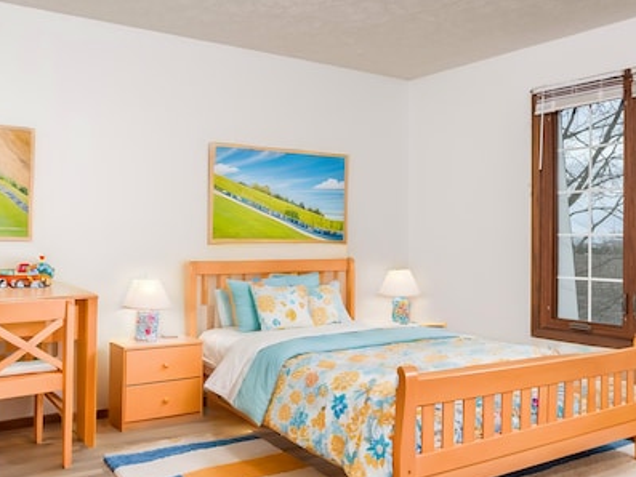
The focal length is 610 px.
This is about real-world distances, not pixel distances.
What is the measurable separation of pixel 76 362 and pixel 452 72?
151 inches

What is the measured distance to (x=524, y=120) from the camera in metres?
4.86

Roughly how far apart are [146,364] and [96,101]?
1791mm

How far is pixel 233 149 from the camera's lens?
4631mm

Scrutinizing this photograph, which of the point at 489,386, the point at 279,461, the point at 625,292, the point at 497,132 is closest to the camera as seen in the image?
the point at 489,386

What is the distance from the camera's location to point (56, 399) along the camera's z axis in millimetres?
3464

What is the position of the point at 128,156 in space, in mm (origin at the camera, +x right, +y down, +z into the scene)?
(-1321, -575, 4159)

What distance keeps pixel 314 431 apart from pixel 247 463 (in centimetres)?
58

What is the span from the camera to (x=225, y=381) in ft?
12.1

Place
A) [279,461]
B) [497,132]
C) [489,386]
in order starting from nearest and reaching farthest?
[489,386] < [279,461] < [497,132]

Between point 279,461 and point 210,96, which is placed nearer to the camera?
point 279,461

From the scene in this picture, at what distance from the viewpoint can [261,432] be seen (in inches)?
146

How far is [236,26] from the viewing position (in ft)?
13.7

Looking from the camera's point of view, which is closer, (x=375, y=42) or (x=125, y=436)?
(x=125, y=436)

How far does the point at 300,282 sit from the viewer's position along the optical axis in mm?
4655

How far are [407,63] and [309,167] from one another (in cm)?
118

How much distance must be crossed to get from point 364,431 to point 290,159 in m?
2.84

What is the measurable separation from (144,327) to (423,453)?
7.21 feet

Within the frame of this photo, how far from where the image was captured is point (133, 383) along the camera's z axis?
3.72 meters

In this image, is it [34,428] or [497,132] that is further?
[497,132]

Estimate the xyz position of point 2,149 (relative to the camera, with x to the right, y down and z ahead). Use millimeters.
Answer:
(-1968, -555, 3656)

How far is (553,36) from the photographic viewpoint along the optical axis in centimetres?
453

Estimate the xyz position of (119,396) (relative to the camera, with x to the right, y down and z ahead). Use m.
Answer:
(-1.26, 1.00, 3.73)
